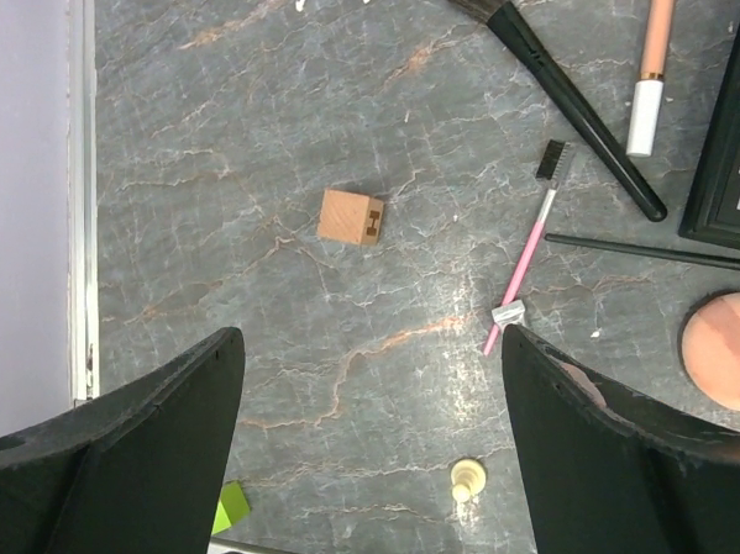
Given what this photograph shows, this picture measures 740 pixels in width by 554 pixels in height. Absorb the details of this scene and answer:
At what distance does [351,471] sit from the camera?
35.7 centimetres

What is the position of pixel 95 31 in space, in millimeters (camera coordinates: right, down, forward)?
(-219, -197, 425)

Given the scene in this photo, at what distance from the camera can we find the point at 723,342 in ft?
0.884

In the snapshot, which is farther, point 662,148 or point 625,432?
point 662,148

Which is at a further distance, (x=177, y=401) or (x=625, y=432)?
(x=177, y=401)

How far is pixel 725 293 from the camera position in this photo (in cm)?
28.1

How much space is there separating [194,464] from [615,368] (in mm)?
262

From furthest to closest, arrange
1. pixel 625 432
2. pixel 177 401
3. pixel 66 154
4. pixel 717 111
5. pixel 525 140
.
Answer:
pixel 66 154, pixel 525 140, pixel 717 111, pixel 177 401, pixel 625 432

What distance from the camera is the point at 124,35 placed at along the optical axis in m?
0.416

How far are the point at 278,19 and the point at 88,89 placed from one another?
0.185 m

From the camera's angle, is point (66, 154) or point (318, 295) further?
point (66, 154)

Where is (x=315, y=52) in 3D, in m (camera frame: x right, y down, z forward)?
(-0.037, -0.153, 0.361)

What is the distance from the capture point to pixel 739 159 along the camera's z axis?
0.247 metres

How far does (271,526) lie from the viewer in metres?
0.379

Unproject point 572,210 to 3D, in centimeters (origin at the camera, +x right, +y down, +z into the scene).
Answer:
(11.8, -3.9, 30.7)

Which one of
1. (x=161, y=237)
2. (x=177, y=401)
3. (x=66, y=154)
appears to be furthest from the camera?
(x=66, y=154)

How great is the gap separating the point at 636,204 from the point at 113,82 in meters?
0.391

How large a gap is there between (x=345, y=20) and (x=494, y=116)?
0.401ft

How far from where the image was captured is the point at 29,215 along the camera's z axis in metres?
0.465

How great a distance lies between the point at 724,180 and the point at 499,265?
0.401 feet

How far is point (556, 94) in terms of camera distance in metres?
0.300

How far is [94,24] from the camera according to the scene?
42.5cm

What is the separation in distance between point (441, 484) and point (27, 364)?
0.370 meters
